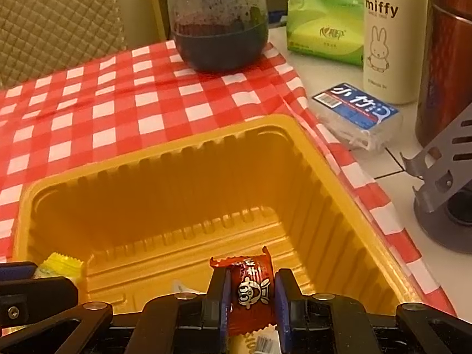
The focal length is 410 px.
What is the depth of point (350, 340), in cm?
7.6
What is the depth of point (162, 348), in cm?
7.3
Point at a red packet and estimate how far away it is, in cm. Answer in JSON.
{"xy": [251, 274], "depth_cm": 13.5}
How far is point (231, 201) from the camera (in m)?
0.324
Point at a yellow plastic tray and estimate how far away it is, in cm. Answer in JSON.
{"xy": [147, 217], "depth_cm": 31.0}
